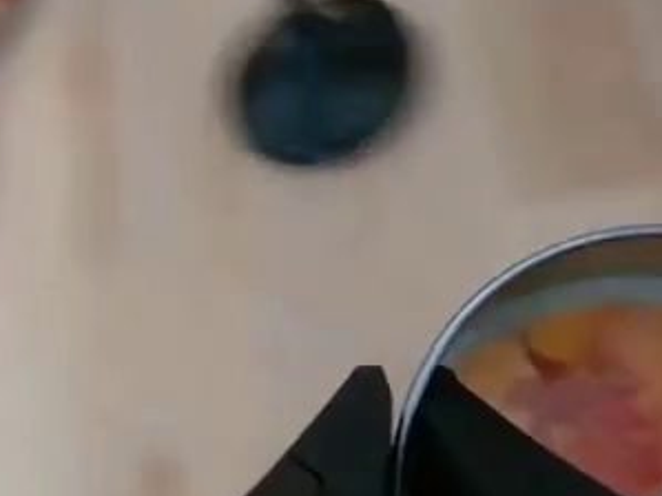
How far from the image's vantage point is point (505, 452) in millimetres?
75

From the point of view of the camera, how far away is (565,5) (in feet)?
0.792

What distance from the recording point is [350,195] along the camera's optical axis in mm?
232

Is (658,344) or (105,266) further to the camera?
(105,266)

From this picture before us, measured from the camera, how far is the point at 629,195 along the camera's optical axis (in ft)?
0.675

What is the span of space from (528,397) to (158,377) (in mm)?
136

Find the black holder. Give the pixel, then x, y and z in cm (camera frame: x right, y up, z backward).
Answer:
(319, 74), at (-0.4, 5.9, -24.8)

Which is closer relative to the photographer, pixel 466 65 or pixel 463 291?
pixel 463 291

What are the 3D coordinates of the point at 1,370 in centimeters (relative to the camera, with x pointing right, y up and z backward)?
(-11.1, -4.1, -23.9)

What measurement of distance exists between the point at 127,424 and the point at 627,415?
15.2cm

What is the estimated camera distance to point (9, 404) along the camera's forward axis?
23.2 centimetres

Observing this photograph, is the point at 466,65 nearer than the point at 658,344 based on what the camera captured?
No

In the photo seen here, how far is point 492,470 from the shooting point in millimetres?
71

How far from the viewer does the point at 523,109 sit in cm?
22.8

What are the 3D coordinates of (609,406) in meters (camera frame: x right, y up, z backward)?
(0.046, -0.026, -0.118)

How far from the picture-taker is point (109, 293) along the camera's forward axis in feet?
0.790

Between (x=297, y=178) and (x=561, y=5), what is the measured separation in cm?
10.5

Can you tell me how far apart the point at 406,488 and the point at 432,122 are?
6.34 inches
